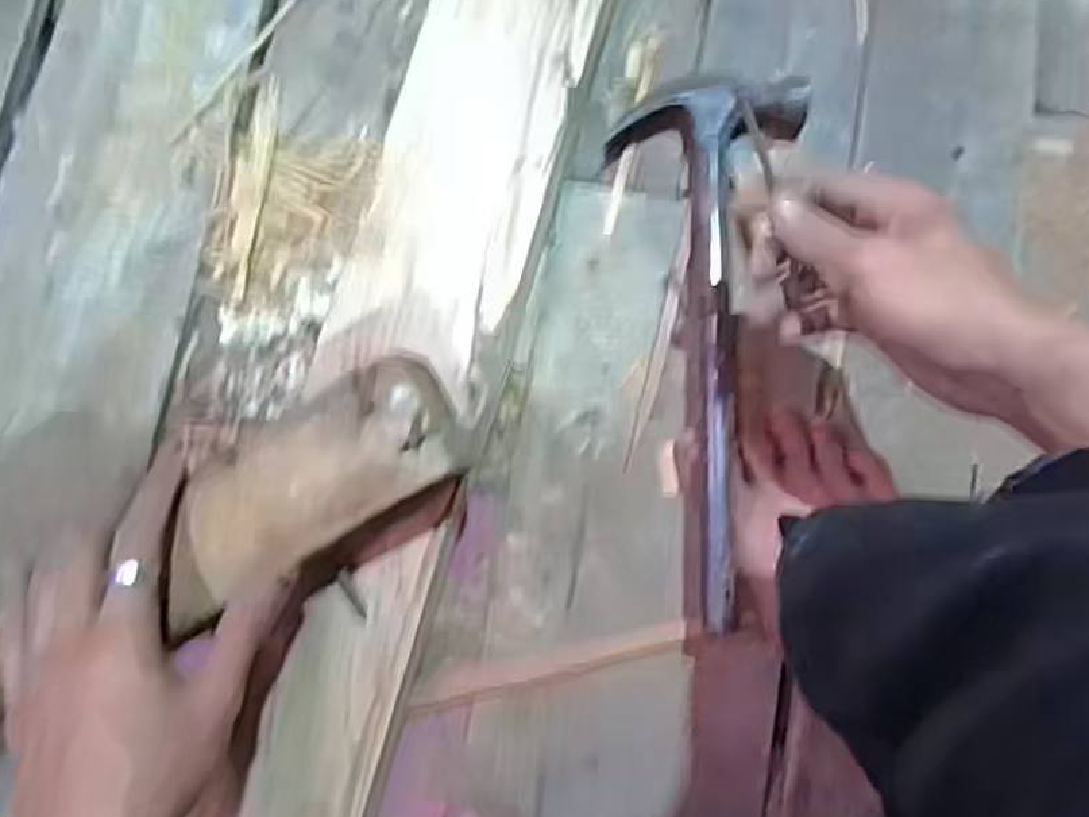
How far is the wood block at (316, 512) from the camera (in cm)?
43.7
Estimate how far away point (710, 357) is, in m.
0.522
